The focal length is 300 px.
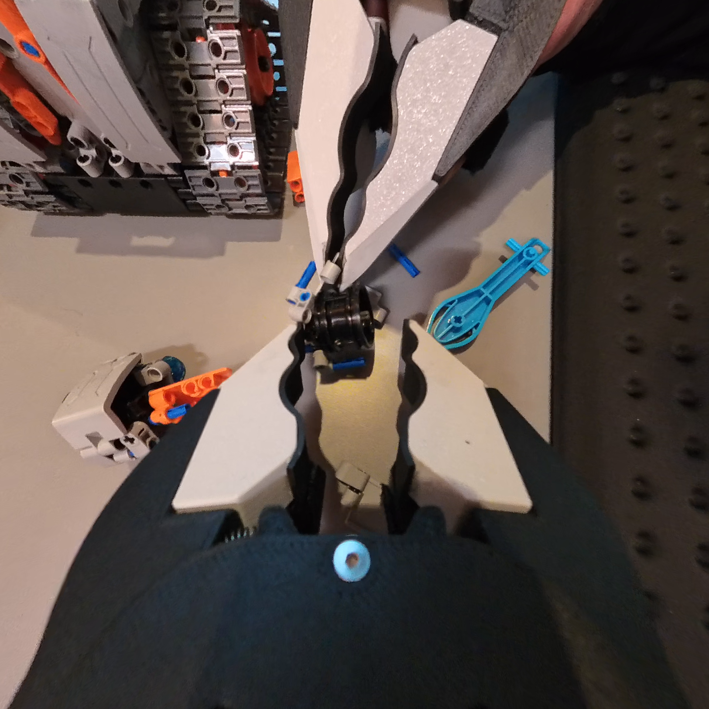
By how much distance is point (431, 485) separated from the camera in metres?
0.067

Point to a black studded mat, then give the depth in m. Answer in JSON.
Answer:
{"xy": [633, 345], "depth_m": 0.143}

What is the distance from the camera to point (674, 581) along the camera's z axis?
0.118m

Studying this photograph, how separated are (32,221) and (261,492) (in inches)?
9.77

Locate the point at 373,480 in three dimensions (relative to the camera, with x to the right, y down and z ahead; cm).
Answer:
(1.0, 6.2, 14.7)

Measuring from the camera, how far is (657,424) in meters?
0.134

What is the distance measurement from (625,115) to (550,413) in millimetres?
186

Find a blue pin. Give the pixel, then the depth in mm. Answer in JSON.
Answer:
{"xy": [404, 263], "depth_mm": 173}

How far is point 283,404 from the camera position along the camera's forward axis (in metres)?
0.086

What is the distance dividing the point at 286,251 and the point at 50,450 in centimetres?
16.3

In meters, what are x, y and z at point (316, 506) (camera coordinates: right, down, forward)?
(-0.019, 0.074, 0.145)

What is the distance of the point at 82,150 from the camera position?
147mm

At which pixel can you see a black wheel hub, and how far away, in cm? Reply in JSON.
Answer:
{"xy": [341, 320], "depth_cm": 13.0}

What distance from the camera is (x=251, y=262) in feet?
0.589

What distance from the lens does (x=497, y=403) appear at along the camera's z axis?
86 mm

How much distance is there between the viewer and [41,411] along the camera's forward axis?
0.517 feet

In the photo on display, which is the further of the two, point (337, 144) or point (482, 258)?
point (482, 258)

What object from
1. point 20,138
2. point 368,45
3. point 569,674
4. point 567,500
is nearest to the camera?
point 569,674

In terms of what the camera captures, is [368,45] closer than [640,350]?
Yes

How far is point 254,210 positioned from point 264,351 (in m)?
0.102
